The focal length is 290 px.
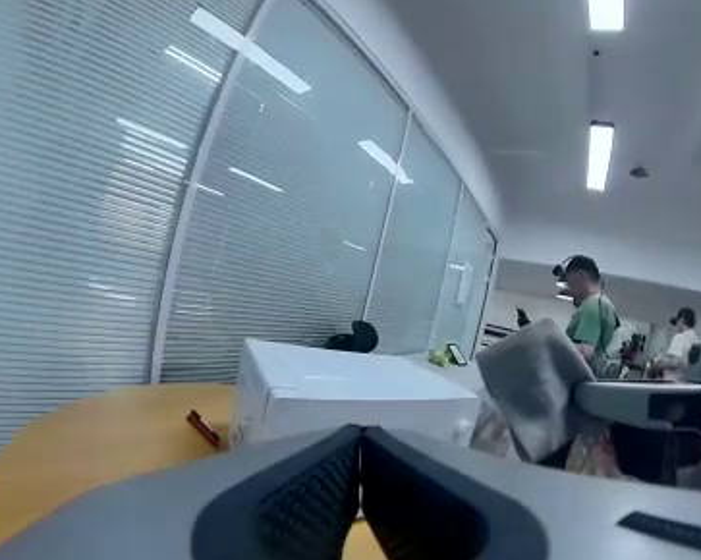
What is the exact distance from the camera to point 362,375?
0.532 meters

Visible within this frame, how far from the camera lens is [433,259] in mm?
2227

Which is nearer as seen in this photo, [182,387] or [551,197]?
[182,387]

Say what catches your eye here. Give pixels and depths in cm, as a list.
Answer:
- microwave (354, 385): 46.7 cm

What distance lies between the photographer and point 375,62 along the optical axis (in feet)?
4.388

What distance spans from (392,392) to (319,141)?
1103 millimetres

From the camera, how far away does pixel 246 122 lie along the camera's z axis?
36.69 inches

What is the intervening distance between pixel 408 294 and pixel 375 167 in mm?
902

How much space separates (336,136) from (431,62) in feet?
4.229

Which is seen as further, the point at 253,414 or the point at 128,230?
the point at 128,230

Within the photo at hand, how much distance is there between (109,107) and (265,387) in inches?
33.55

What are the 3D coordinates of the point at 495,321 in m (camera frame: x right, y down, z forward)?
(2.393, 0.681, 4.485)

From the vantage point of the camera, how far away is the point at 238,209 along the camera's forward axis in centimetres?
97.8

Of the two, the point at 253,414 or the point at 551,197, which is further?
the point at 551,197

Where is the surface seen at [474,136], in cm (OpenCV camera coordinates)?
(123.2, -145.0, 262.7)

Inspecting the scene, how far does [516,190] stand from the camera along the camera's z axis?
3.637m

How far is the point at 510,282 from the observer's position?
14.384 ft

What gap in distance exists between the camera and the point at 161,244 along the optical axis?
795 millimetres
